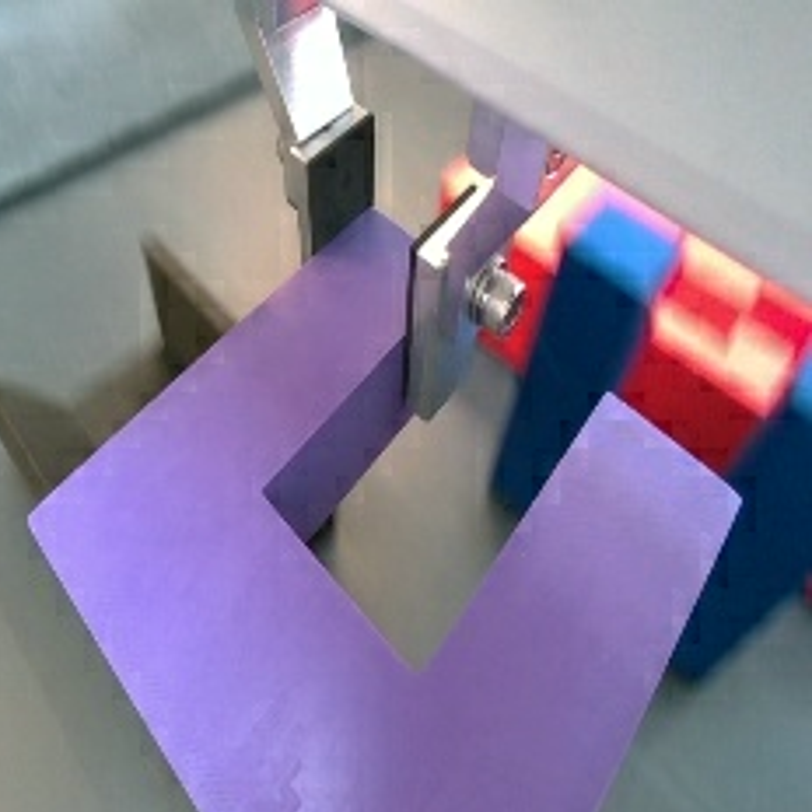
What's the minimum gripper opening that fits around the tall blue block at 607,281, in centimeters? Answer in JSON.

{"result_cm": 2.8}

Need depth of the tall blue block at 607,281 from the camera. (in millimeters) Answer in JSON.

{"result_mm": 167}

